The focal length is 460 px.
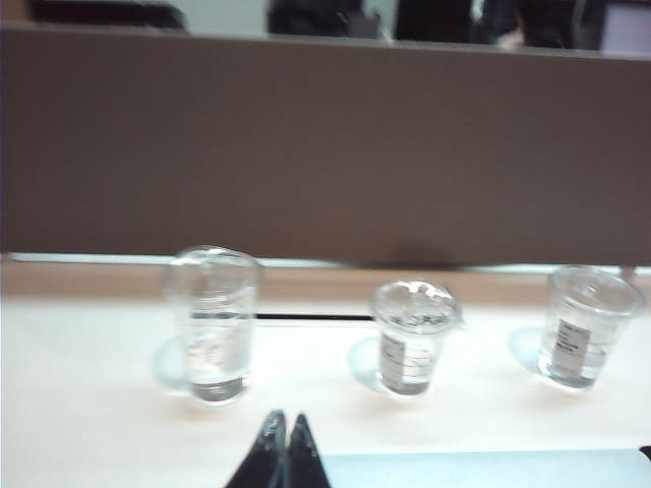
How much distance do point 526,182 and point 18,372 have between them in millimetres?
701

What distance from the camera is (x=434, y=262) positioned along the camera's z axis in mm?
748

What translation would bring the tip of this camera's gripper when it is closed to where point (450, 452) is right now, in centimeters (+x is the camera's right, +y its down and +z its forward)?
(11.5, 15.2, 33.0)

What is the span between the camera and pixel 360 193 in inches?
27.02

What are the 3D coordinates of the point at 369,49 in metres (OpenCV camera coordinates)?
(0.046, -0.252, 0.595)

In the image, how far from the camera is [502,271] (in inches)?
30.55

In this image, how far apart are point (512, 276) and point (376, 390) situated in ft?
1.206

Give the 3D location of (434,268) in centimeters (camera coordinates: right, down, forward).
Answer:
(16.6, 3.9, 76.1)

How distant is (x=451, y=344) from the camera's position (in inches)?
23.55

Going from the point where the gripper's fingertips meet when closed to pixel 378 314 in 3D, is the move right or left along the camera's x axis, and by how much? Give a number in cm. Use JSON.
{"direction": "right", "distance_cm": 5.5}

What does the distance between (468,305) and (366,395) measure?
247 millimetres

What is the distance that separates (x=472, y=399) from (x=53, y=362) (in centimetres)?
47.9

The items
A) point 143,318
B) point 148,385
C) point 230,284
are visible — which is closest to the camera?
point 230,284

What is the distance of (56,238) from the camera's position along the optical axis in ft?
2.313

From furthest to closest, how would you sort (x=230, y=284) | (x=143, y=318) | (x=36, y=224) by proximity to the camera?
(x=36, y=224) > (x=143, y=318) > (x=230, y=284)

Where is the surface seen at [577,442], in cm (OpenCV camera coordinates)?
(24.6, 20.0, 46.9)

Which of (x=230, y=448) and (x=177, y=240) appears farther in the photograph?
(x=177, y=240)

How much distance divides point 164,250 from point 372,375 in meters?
0.387

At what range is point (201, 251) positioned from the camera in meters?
0.472

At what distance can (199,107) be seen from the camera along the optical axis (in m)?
0.620

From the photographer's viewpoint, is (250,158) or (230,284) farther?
(250,158)

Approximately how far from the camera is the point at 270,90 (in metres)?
0.614

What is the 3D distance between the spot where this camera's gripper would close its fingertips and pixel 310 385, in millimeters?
443

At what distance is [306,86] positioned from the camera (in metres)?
0.613

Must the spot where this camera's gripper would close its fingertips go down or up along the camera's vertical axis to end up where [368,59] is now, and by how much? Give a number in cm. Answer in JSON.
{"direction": "up", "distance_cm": 27.9}

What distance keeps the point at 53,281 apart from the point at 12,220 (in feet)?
0.360

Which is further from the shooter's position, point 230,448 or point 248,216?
point 248,216
